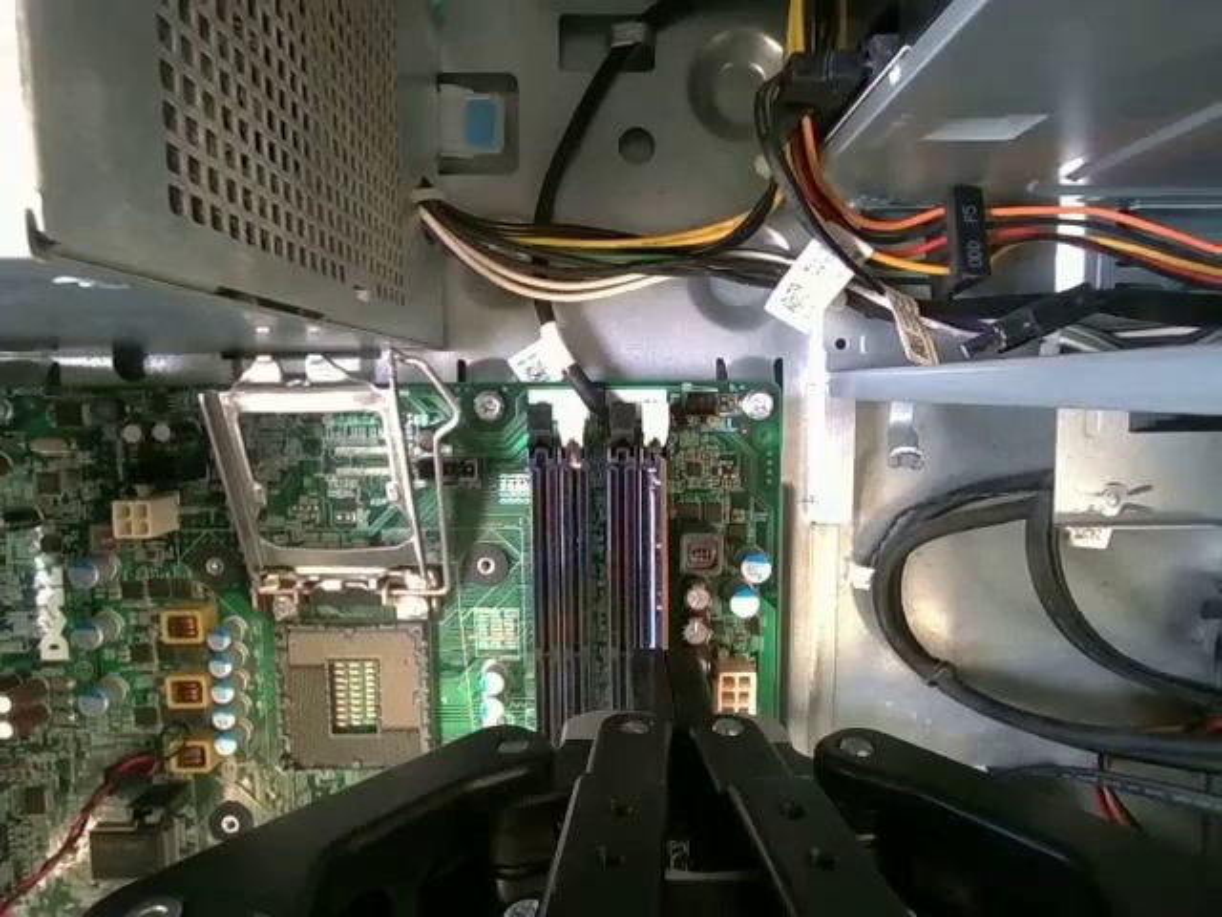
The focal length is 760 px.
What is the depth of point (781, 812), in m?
0.088
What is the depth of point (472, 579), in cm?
20.8
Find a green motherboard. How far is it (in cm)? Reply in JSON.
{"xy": [342, 575], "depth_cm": 20.0}
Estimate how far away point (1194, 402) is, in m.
0.078
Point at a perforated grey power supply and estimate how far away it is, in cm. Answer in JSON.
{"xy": [209, 155], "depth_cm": 8.5}
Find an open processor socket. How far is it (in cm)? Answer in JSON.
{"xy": [354, 677], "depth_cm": 21.0}
